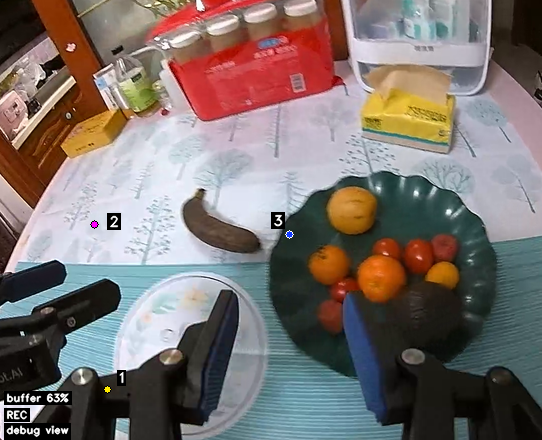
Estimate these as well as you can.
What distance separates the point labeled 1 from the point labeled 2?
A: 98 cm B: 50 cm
B
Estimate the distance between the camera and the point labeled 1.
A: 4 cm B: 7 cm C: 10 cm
B
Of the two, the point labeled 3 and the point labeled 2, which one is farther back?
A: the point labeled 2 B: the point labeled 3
A
